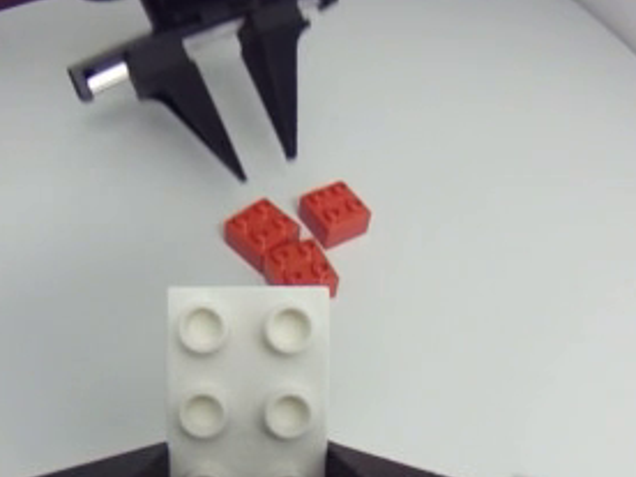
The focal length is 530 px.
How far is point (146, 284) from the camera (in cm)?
29.8
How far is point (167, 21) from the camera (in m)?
0.247
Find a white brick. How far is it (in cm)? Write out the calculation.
Location: (254, 390)
Opposite edges: (167, 436), (326, 436)
Size in the image = 326 - 167 = 159 px
Actual size: about 3.3 cm
Distance = focal length * actual size / size in the image = 530 * 3.3 / 159 = 11.0 cm
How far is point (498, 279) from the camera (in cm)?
30.2
